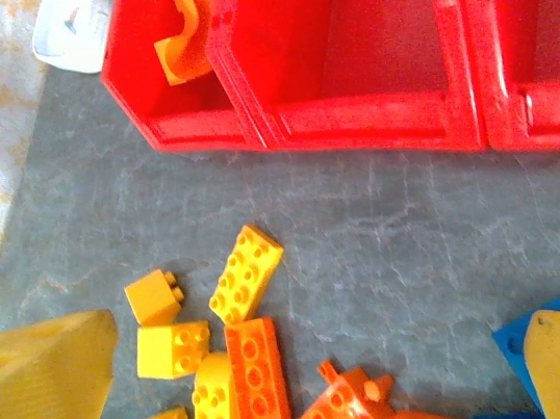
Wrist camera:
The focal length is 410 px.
How far from the tips of my gripper is the brick seen at (249, 272)?

18 centimeters

